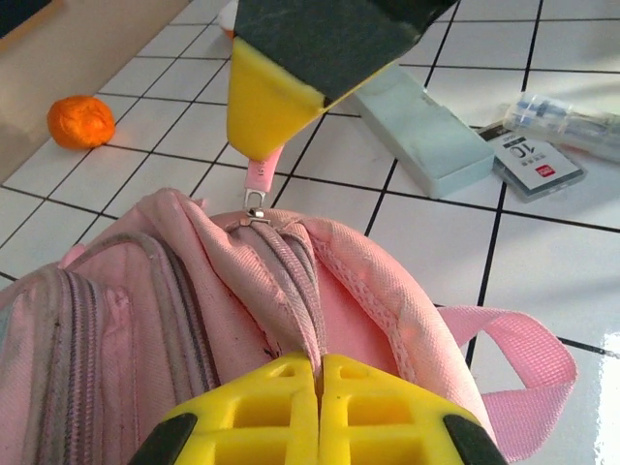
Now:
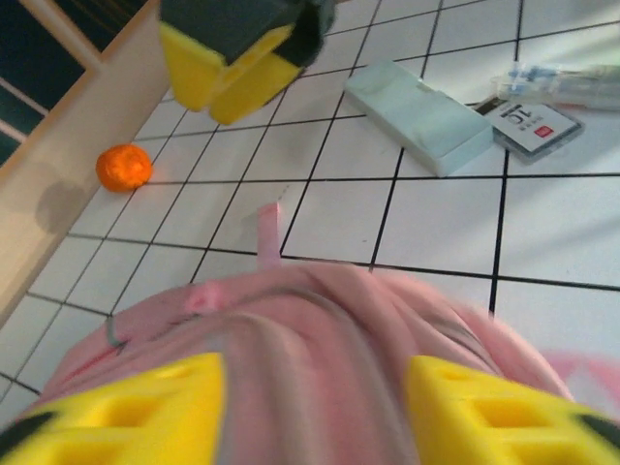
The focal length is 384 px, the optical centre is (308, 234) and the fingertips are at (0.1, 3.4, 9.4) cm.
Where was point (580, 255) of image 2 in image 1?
[571, 309]
